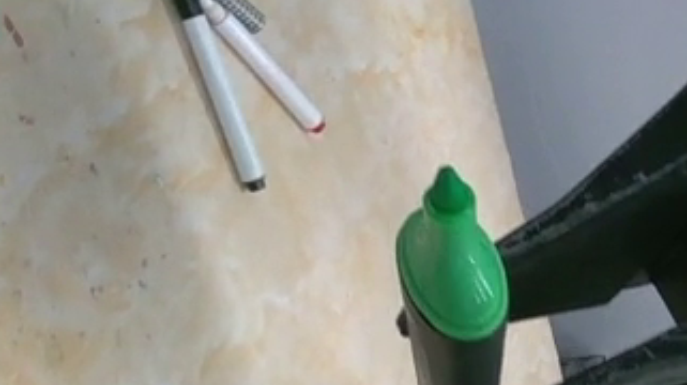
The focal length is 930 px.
To fit around the green cap near [450, 266], the fingers should spread 1.6 cm.
distance from the green cap near [450, 266] to the white pen near [230, 28] is roughly 26.9 cm
The z-distance from the camera to the white pen near [230, 28] is 37.2 cm.
